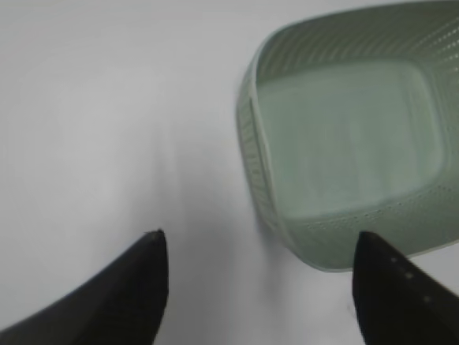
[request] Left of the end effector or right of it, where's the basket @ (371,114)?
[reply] right
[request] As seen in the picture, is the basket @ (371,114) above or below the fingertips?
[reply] above
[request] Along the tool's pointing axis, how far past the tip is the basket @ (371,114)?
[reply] about 20.8 cm
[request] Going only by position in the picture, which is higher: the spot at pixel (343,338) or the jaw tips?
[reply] the jaw tips
